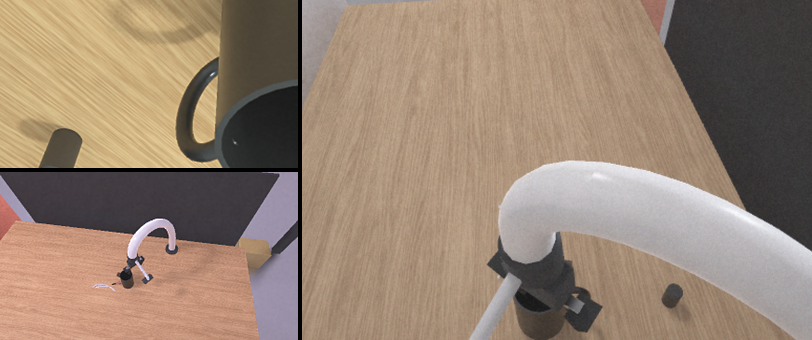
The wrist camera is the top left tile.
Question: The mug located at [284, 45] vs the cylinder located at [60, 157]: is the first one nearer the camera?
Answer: yes

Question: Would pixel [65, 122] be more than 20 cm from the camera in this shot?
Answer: yes

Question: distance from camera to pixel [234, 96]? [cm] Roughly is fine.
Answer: 18

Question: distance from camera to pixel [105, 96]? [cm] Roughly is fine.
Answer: 34

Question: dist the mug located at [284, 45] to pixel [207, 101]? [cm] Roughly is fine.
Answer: 15

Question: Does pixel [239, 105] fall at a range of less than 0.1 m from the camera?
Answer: no

